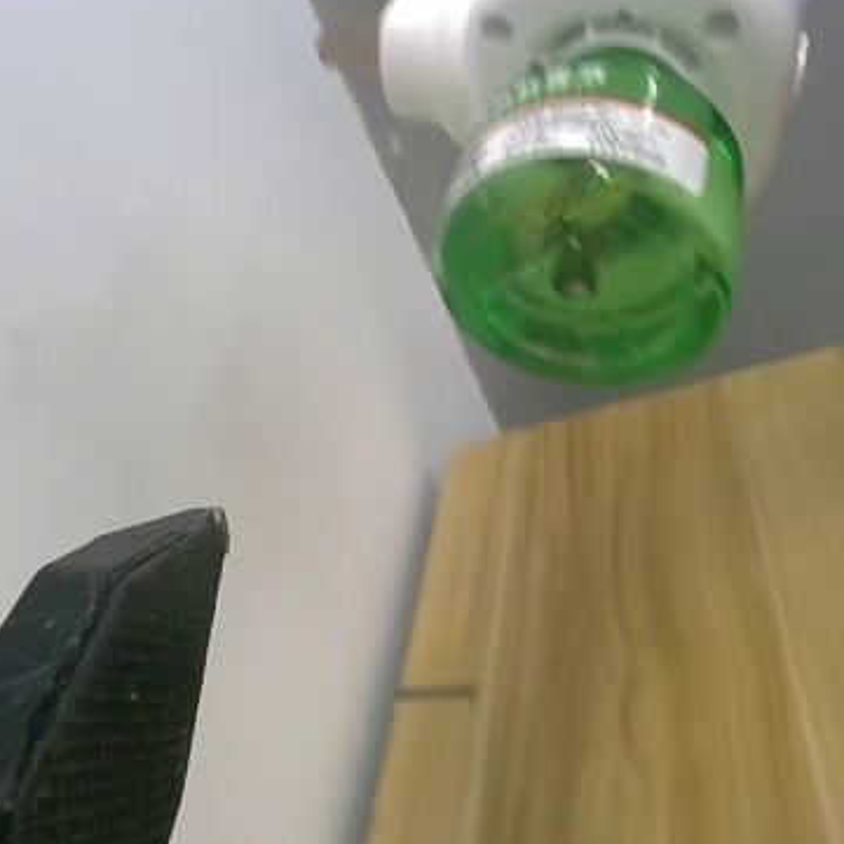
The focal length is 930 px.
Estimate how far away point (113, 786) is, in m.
0.071
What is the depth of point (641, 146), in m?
0.120
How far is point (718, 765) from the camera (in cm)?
38.0
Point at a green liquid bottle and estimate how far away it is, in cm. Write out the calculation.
Location: (596, 195)
Opposite edges: (568, 377), (623, 49)
Span in pixels = √((623 - 568)² + (377 - 49)²) = 333 px
Physical span ≈ 4.7 cm
Distance from the camera = focal length · physical span / span in pixels = 930 · 4.7 / 333 = 13.1 cm
